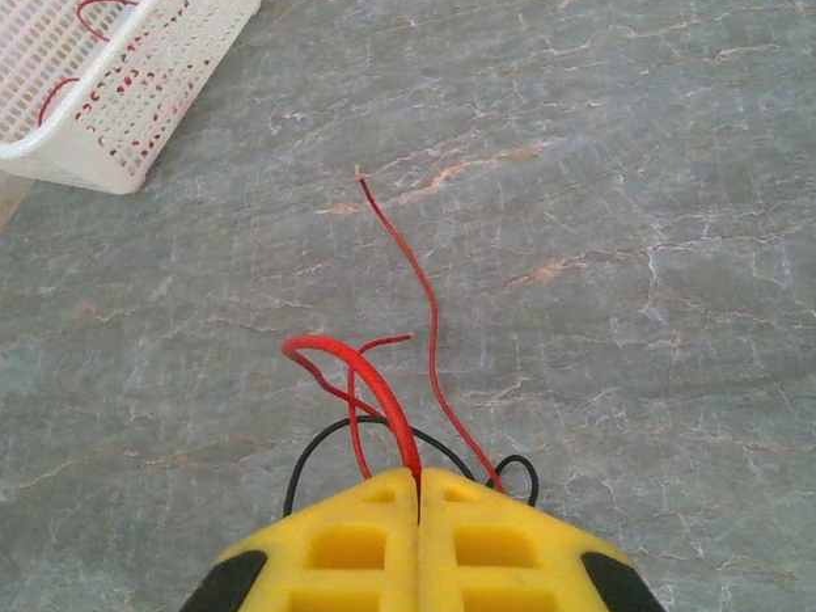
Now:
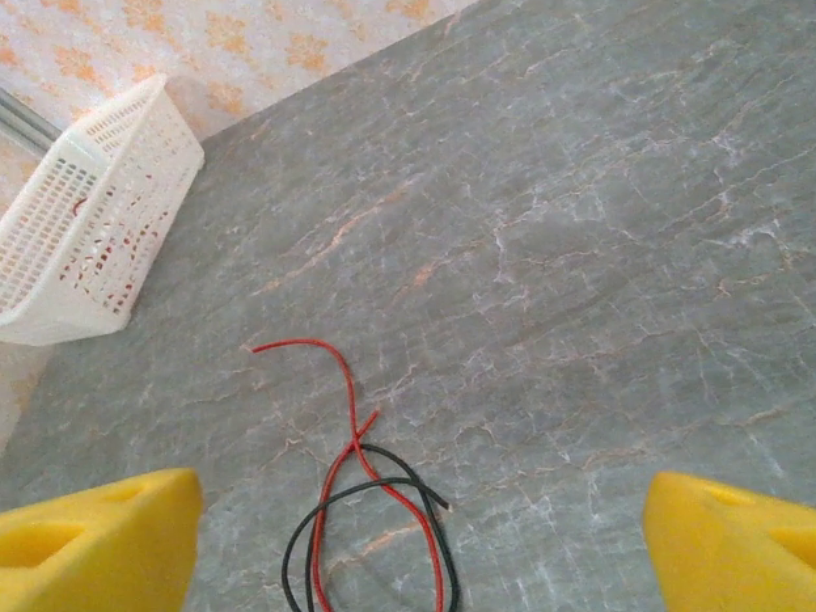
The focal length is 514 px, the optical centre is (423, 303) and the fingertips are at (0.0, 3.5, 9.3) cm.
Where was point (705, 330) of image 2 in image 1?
out of view
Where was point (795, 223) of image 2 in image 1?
out of view
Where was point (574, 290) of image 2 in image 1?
[738, 359]
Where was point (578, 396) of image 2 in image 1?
[724, 486]
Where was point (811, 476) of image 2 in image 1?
out of view
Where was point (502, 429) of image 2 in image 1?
[626, 492]
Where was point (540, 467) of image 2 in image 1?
[666, 550]
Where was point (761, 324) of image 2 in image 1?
out of view
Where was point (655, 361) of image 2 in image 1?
out of view
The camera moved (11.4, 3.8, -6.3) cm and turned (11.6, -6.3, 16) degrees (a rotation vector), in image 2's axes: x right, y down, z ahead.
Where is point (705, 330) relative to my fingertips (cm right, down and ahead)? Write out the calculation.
Same point in image 1: out of view, so can't triangulate
Depth ~ 25.6 cm
Right of the camera ~ 14.2 cm
Down from the camera ~ 1.4 cm
From the fingertips = (right, down, depth) - fingertips = (14.2, 1.4, 25.6) - (0.0, 3.5, 9.3) = (14.2, -2.1, 16.3) cm
Between the fingers? no
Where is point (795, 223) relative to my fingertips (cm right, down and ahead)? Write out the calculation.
Same point in image 1: out of view, so can't triangulate
Depth ~ 25.9 cm
Right of the camera ~ 19.0 cm
Down from the camera ~ -4.1 cm
From the fingertips = (right, down, depth) - fingertips = (19.0, -4.1, 25.9) - (0.0, 3.5, 9.3) = (19.0, -7.6, 16.6) cm
Between the fingers? no
